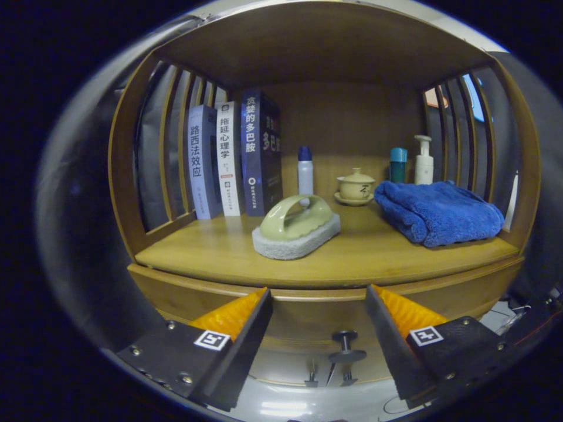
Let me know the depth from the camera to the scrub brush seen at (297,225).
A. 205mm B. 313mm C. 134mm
A
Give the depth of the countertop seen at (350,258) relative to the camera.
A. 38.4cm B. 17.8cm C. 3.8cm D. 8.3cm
B
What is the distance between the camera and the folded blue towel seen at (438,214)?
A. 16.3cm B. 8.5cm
A
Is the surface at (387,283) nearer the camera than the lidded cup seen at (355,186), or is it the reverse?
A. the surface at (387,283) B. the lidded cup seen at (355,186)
A
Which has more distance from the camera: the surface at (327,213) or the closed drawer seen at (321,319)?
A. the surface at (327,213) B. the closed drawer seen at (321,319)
A
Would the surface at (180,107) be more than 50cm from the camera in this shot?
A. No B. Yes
A
